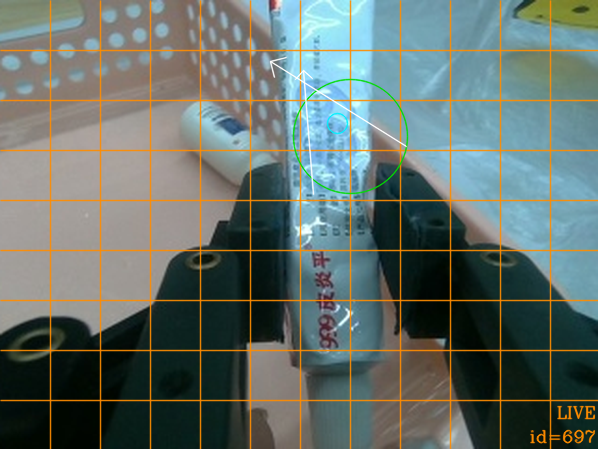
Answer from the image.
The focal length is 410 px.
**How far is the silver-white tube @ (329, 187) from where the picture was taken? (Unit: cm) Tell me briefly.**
Depth: 9.9 cm.

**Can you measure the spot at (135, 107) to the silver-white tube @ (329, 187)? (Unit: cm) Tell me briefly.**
I'd say 22.5 cm.

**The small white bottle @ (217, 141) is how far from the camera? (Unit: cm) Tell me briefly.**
That's 22.7 cm.

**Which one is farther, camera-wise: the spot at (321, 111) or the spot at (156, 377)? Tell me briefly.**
That's the spot at (321, 111).

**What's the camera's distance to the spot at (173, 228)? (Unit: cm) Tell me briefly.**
Estimated at 22.2 cm.

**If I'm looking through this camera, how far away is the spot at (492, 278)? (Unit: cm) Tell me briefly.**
7.1 cm or so.

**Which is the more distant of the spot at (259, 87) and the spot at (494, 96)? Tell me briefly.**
Probably the spot at (494, 96).

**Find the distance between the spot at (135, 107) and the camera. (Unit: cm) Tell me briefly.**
Estimated at 27.7 cm.

